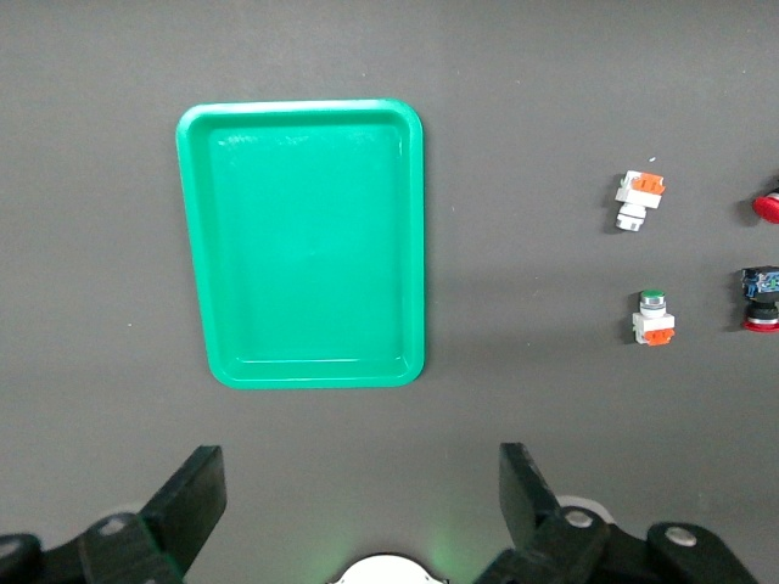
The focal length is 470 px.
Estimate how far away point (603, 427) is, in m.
0.63
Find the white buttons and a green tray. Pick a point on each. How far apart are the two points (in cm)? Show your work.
White buttons: pixel (640, 198), depth ≈ 52.0 cm
Green tray: pixel (302, 245), depth ≈ 56.2 cm
Gap across the image ≈ 38.5 cm
Depth gap = 56.2 − 52.0 = 4.2 cm
Distance = √(gap across the image² + depth gap²) = √(38.5² + 4.2²) = 38.7 cm
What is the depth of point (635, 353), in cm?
60.1
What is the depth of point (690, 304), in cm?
58.2
